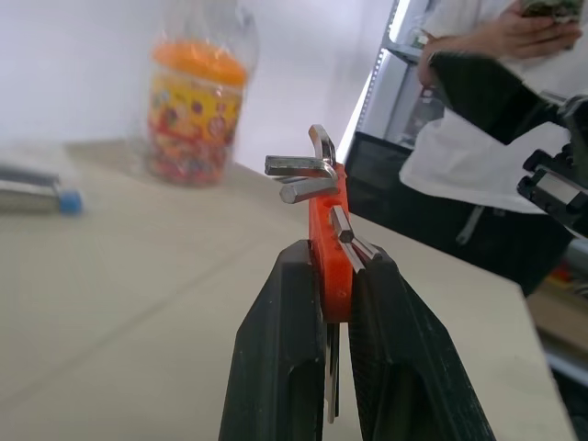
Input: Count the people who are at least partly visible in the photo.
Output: There is one person partly visible.
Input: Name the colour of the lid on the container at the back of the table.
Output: The lid is orange.
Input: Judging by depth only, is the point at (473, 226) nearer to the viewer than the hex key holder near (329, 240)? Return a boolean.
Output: False
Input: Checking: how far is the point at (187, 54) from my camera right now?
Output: 19.3 in
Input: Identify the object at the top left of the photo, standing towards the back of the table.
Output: A plastic jar
